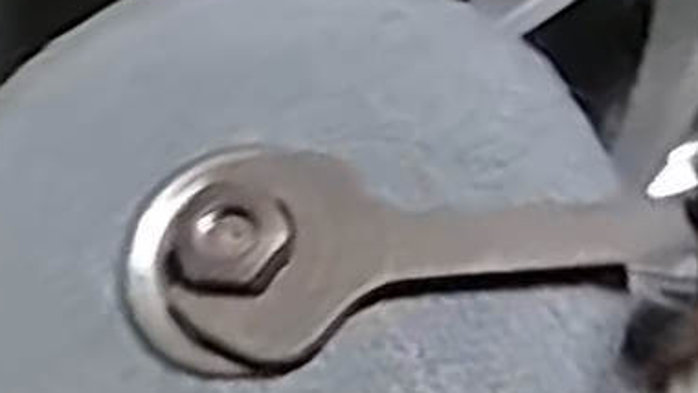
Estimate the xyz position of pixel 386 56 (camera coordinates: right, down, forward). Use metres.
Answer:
(0.008, -0.030, 0.300)

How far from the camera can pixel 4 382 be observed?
0.276 m

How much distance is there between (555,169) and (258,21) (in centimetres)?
7.4

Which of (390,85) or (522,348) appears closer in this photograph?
(522,348)

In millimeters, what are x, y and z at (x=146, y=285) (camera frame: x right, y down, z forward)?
(-40, 18, 278)

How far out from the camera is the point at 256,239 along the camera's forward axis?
0.271 metres

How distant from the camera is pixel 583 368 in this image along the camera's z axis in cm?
26.4

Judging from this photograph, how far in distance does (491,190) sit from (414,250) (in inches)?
0.87

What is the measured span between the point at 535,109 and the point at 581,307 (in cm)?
4.6

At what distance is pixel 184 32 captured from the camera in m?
0.307

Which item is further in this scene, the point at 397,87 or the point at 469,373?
the point at 397,87

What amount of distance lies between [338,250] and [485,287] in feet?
0.096

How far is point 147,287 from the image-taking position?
0.911ft

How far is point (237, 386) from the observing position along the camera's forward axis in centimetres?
26.8

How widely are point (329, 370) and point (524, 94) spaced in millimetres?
72

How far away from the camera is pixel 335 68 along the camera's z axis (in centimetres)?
30.0

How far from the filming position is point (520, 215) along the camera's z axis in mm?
271

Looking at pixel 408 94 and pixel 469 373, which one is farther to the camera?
pixel 408 94

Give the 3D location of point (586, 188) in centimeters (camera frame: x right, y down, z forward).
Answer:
(4.7, -0.2, 27.8)

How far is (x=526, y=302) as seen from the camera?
270 mm

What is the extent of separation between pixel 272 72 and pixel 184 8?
26mm
